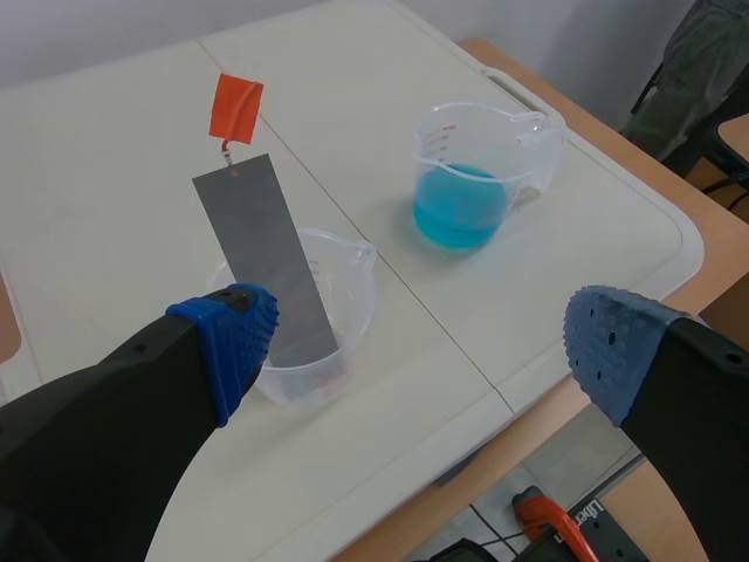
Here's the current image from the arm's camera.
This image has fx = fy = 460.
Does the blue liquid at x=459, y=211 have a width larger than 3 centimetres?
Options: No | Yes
Yes
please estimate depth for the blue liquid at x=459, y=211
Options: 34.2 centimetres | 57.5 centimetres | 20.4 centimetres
34.2 centimetres
